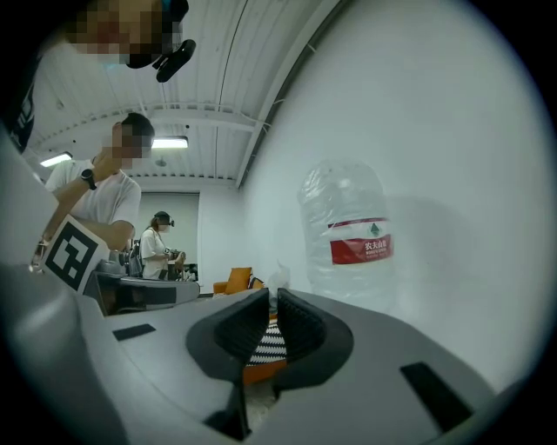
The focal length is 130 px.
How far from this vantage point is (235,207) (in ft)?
9.948

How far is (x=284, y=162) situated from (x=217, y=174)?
2.330m

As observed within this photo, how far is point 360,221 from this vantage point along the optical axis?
26.8 centimetres

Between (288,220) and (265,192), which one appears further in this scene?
(265,192)

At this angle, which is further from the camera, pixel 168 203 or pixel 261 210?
pixel 168 203

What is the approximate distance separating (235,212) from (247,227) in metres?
0.746

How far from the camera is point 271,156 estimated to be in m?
1.466

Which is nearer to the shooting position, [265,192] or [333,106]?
[333,106]

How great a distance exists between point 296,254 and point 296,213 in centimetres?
31.5

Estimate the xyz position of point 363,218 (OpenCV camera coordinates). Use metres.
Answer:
(0.195, -0.010, 0.268)

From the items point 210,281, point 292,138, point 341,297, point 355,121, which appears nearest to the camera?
point 341,297

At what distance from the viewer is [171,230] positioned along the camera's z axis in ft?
8.500

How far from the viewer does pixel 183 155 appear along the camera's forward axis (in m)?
2.020

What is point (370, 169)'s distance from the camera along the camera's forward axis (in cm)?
31.2

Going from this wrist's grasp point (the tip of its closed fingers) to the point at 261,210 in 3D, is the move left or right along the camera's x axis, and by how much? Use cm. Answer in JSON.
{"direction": "left", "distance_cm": 21.2}

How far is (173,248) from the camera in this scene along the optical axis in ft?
8.276

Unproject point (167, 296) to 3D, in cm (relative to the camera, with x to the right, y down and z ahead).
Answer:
(-12.6, 8.4, 11.2)

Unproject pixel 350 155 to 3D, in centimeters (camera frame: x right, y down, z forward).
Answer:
(34.8, -32.6, 54.2)

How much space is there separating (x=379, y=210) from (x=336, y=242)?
14.0 cm

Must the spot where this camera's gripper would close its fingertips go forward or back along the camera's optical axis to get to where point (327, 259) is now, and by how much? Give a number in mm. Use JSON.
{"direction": "forward", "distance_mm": 196}

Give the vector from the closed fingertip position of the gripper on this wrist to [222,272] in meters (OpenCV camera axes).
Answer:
(-1.191, 1.023, 2.527)

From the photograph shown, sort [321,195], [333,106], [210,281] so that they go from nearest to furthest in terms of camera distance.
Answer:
[321,195], [333,106], [210,281]

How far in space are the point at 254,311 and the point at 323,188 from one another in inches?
12.65

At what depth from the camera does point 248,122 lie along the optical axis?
1483mm

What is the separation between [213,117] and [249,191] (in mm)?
1376

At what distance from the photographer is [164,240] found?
8.170 ft

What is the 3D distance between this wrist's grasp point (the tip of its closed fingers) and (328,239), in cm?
23.5
